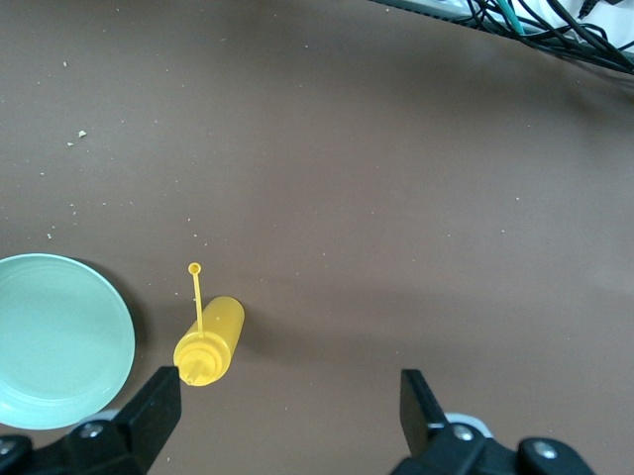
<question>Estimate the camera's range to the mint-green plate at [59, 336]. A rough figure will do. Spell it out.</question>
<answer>seventeen inches</answer>
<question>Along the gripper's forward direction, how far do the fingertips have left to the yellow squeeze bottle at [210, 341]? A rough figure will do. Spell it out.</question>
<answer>six inches</answer>
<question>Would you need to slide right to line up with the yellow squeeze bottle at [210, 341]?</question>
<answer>no</answer>
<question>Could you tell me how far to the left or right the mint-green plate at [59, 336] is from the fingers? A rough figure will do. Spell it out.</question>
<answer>eleven inches to the left</answer>
